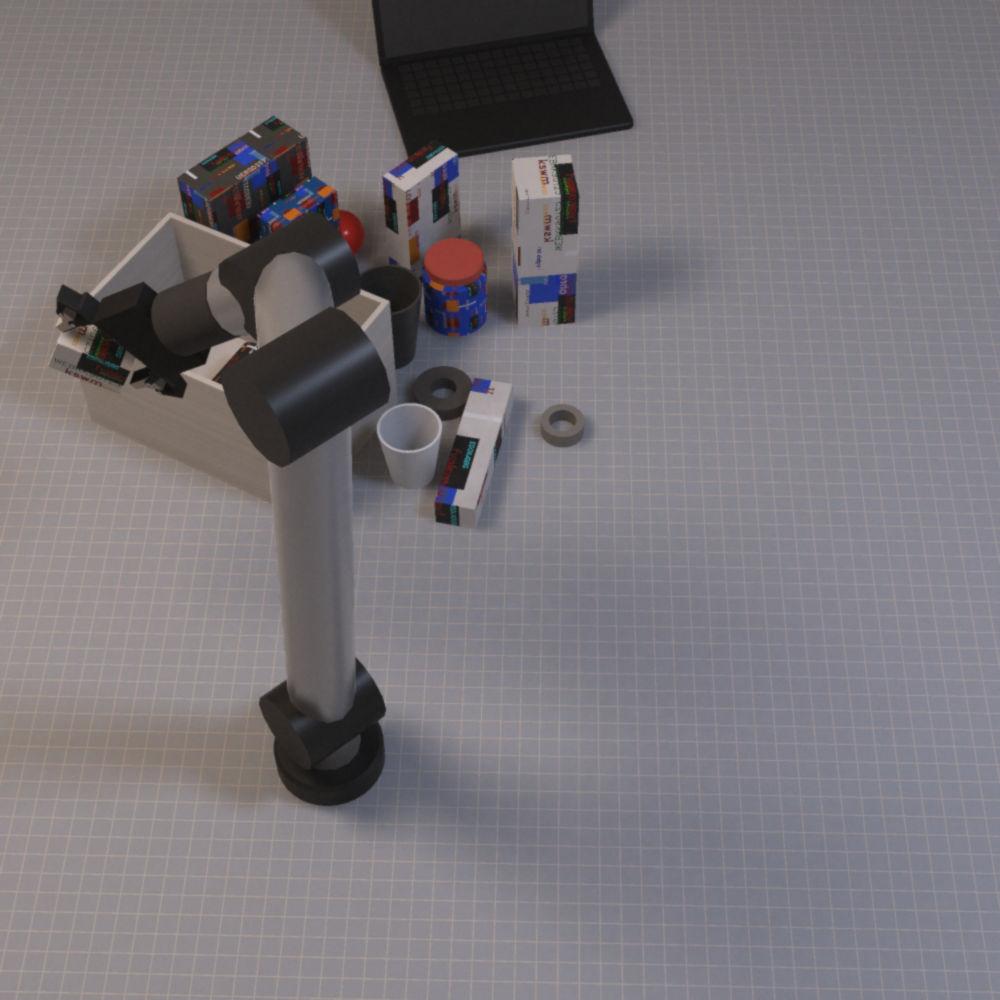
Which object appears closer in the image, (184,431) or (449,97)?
(184,431)

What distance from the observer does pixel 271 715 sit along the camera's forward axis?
1.72 meters

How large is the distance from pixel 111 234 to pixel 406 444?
0.54 m

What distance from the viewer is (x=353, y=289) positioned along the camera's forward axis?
5.040 feet

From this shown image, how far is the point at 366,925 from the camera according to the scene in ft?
5.57

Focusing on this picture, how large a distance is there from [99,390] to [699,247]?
776 millimetres

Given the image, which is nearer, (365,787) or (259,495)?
(365,787)

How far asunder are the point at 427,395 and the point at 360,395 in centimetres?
80.6

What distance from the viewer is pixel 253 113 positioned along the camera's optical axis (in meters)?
2.44

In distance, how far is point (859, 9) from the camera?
2.57 metres

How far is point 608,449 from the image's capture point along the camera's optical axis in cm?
206.0

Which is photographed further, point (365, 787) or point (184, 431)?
point (184, 431)

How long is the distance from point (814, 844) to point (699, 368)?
25.06 inches

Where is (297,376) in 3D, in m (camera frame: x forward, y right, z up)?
(1.259, -0.144, 0.088)

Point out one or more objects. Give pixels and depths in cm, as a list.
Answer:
- box (421, 205): 213.4 cm
- laptop (495, 73): 246.5 cm

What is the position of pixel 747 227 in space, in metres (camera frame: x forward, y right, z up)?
(2.289, 0.319, 0.351)

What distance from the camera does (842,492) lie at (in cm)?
201.8

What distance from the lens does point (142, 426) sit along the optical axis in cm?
203.9
